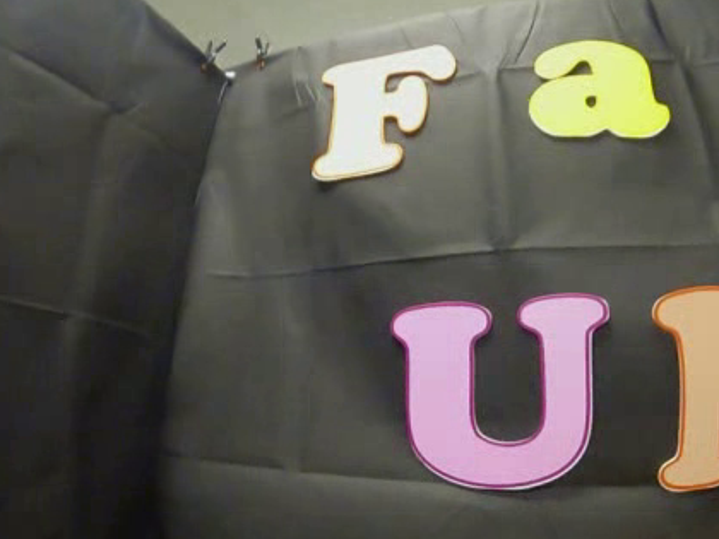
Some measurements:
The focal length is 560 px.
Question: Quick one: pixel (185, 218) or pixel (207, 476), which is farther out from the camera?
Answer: pixel (185, 218)

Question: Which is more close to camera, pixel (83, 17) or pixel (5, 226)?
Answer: pixel (5, 226)

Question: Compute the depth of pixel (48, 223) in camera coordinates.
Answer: ~697mm

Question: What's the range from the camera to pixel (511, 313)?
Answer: ~745mm

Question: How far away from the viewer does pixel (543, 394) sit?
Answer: ~678mm

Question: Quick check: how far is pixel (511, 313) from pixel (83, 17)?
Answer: ~919mm

